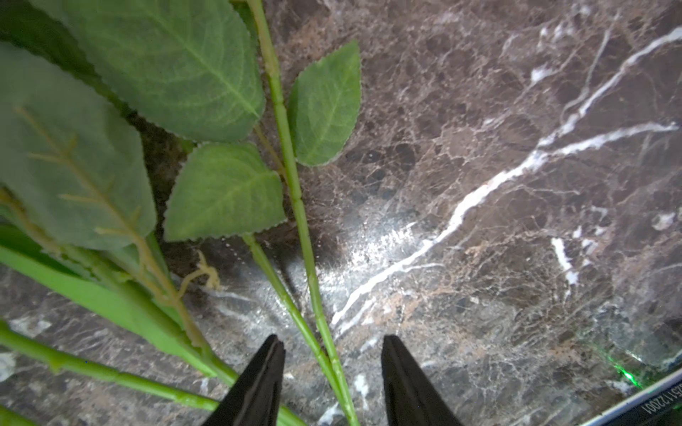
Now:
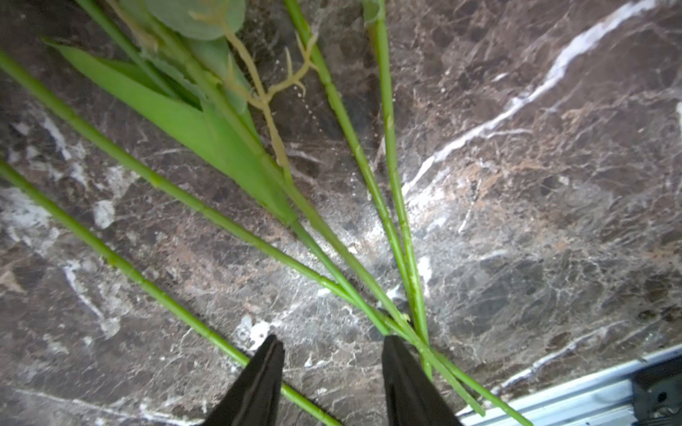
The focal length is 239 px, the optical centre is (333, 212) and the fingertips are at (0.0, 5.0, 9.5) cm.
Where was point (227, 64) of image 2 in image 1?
[138, 260]
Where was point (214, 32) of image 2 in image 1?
[122, 241]
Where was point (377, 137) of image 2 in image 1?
[306, 276]
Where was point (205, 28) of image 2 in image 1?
[113, 239]
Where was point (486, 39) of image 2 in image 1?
[395, 197]
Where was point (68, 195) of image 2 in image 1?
out of view
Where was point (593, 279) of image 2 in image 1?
[511, 376]
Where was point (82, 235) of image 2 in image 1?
out of view
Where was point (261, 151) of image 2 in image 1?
[176, 333]
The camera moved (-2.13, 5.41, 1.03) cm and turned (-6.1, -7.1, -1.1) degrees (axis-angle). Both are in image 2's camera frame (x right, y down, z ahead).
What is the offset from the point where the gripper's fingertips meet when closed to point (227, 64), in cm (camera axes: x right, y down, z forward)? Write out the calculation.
In image 1: (138, 260)
Lens distortion: small
With the camera's turn undone = (138, 260) rotated by (6.1, 7.1, 1.1) degrees = (185, 228)
Parallax in y = 228 - 64 = 164 px
Pixels from centre = 228 - 212 = 16 px
Depth = (focal length * move down - pixels from centre * move ahead) / parallax = (239 * 5.41 - 16 * 1.03) / 164 = (1292.99 - 16.48) / 164 = 1276.51 / 164 = 7.8 cm
Right of the camera ~ -3.4 cm
Down from the camera ~ -4.5 cm
From the fingertips = (right, down, depth) - fingertips = (-3.4, -4.5, 7.8) - (0.0, 5.0, 9.5) = (-3.4, -9.5, -1.7) cm
Between the fingers? no
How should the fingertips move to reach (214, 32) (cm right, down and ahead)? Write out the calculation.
In image 1: (122, 241)
Lens distortion: small
With the camera's turn undone = (122, 241) rotated by (6.1, 7.1, 1.1) degrees = (171, 211)
Parallax in y = 211 - 32 = 179 px
Pixels from centre = 211 - 212 = -1 px
Depth = (focal length * move down - pixels from centre * move ahead) / parallax = (239 * 5.41 - (-1) * 1.03) / 179 = (1292.99 - (-1.03)) / 179 = 1294.02 / 179 = 7.2 cm
Right of the camera ~ -3.6 cm
Down from the camera ~ -5.1 cm
From the fingertips = (right, down, depth) - fingertips = (-3.6, -5.1, 7.2) - (0.0, 5.0, 9.5) = (-3.6, -10.1, -2.3) cm
Between the fingers? no
